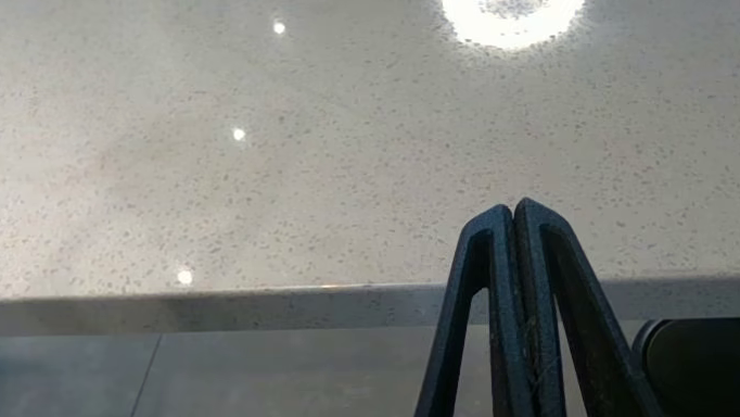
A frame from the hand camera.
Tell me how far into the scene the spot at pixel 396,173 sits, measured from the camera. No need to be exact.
Approx. 431 mm.
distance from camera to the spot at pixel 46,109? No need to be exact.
Approx. 548 mm.
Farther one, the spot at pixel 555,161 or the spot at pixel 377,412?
The spot at pixel 377,412.
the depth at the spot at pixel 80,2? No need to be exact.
Approx. 660 mm.
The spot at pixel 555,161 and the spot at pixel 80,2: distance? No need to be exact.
Approx. 464 mm.
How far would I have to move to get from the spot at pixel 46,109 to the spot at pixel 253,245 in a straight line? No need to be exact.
Approx. 238 mm.
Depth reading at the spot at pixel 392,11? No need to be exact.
Approx. 563 mm.
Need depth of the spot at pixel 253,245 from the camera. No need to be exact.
Approx. 409 mm.
